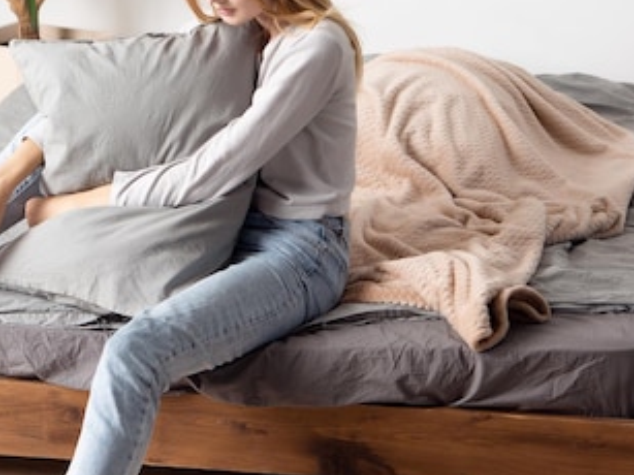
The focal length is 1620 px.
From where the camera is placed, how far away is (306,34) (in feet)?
8.59

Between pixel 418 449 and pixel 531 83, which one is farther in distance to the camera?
pixel 531 83

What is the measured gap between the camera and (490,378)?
259 centimetres

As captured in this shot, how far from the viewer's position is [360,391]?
262 centimetres

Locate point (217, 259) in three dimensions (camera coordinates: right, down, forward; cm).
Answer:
(-17, 4, 270)

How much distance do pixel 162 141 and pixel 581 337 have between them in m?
0.79

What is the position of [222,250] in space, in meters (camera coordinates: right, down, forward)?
(-0.16, 0.02, 2.70)

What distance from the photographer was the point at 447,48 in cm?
373

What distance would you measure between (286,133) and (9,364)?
1.97 ft

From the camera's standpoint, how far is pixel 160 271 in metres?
2.65

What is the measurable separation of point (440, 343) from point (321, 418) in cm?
23

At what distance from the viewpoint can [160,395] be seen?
8.04 feet

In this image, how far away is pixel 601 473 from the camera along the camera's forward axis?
2.60 m

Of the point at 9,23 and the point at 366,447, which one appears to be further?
the point at 9,23

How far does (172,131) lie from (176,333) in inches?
17.6

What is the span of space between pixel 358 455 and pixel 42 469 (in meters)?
0.57

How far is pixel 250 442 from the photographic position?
267 cm

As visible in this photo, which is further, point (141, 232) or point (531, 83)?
point (531, 83)

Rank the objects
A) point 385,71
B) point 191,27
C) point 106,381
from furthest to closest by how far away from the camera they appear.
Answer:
point 385,71 > point 191,27 > point 106,381

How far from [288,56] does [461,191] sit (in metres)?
0.75

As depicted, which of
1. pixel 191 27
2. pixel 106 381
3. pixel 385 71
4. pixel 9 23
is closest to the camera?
pixel 106 381

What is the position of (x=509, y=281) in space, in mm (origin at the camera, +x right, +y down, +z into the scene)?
(328, 76, 2775)

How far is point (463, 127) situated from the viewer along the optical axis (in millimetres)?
3418
